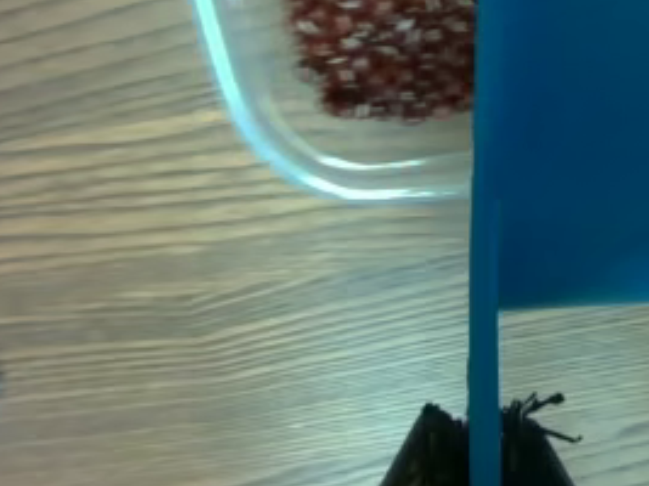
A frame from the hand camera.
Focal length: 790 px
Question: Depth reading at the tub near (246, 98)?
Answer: ~8.8in

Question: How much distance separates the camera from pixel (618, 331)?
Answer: ~12.2in

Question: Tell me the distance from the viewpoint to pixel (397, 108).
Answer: ~10.0in

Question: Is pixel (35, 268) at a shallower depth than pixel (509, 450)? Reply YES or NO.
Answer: NO

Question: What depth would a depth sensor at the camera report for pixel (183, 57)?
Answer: ~11.7in

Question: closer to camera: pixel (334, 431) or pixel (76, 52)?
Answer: Pixel (76, 52)

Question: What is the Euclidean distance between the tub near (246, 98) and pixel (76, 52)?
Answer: ~4.2in

